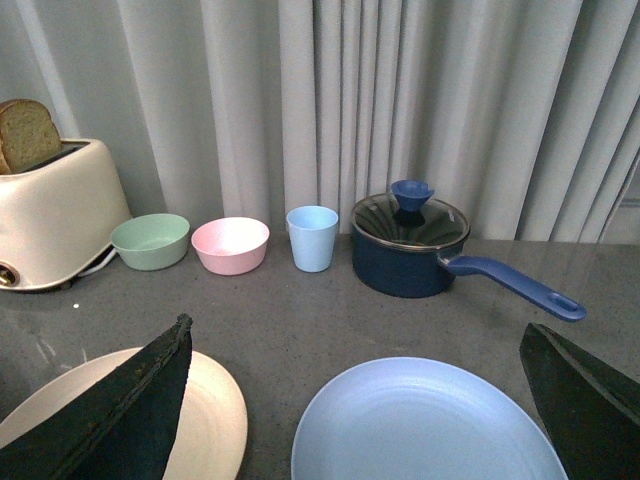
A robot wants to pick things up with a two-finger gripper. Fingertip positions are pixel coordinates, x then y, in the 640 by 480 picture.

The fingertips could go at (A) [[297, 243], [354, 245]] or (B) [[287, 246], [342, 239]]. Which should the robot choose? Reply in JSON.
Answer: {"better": "B", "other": "finger_hits_object"}

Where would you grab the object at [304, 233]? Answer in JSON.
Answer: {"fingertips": [[283, 243], [341, 244]]}

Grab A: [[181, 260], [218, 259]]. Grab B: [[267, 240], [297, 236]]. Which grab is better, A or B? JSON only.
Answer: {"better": "A", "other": "finger_hits_object"}

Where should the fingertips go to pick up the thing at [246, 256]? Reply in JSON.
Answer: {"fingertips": [[244, 248], [276, 244]]}

